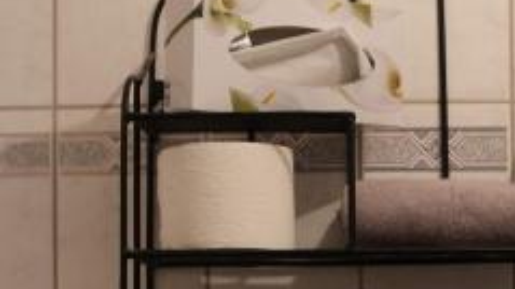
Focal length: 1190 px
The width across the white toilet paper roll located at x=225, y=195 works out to 0.113 m.
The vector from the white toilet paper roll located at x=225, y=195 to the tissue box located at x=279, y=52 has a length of 0.148 m.
